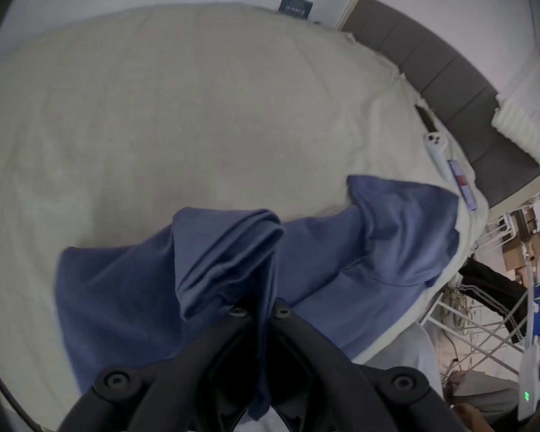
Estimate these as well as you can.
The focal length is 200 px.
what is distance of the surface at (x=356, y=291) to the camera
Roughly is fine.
That's 18 cm.
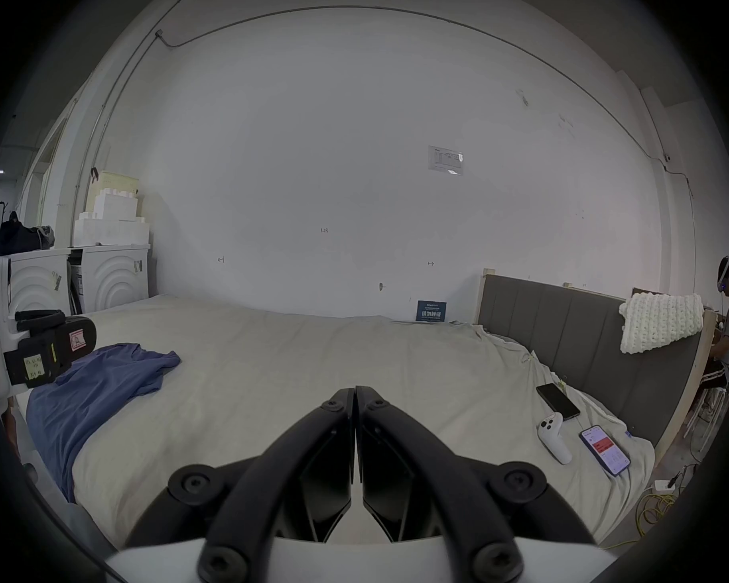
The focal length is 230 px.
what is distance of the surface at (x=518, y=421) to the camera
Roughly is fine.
That's 39 cm.
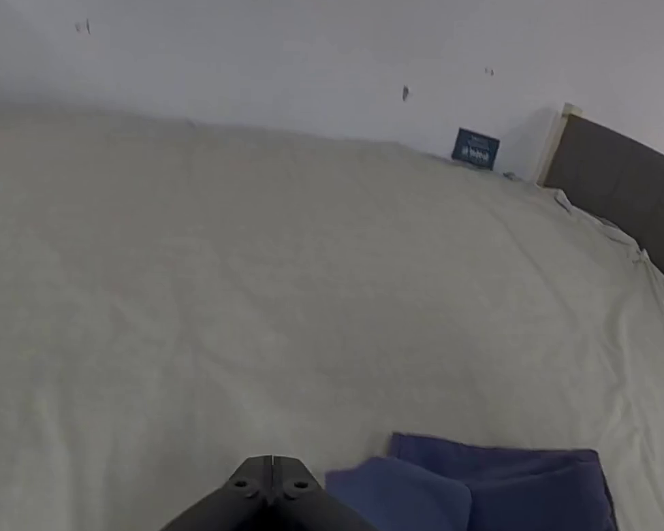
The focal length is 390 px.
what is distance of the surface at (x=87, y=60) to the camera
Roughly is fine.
That's 86 cm.
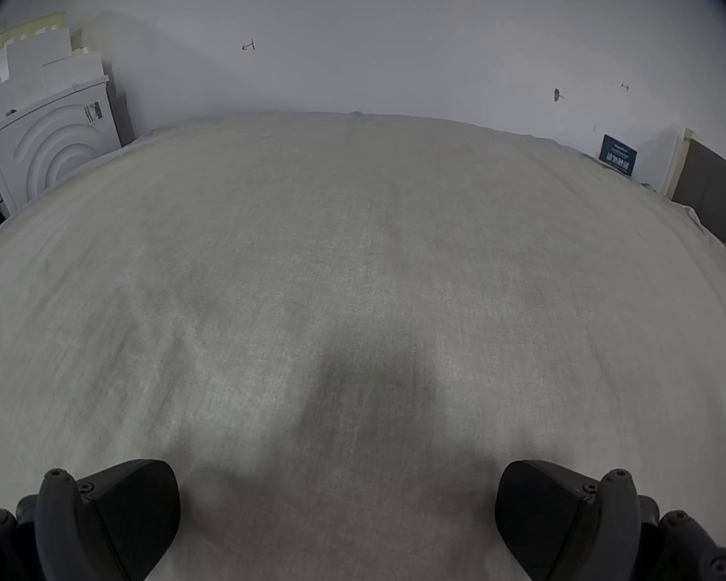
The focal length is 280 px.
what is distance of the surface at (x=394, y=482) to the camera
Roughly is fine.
That's 7 cm.
